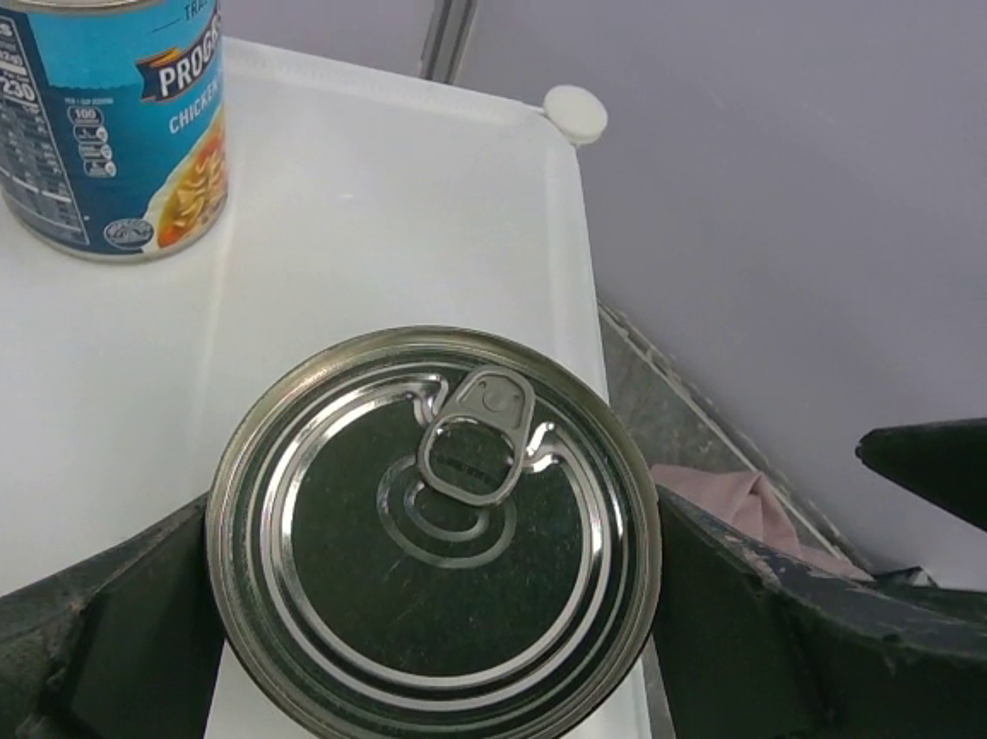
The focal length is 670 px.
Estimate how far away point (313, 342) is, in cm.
26.2
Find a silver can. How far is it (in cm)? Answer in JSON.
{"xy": [433, 526], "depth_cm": 12.6}
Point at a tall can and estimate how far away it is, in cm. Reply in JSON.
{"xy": [91, 98], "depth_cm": 18.7}
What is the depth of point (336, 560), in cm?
12.1
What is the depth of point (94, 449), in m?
0.223
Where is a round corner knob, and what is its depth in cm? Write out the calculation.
Location: (573, 110)
Edges: (555, 88), (600, 138)
Apparent size = √((600 − 555)² + (138 − 88)²) = 67 px
Real size ≈ 3.6 cm
Depth = focal length × real size ÷ apparent size = 670 × 3.6 ÷ 67 = 36.0 cm
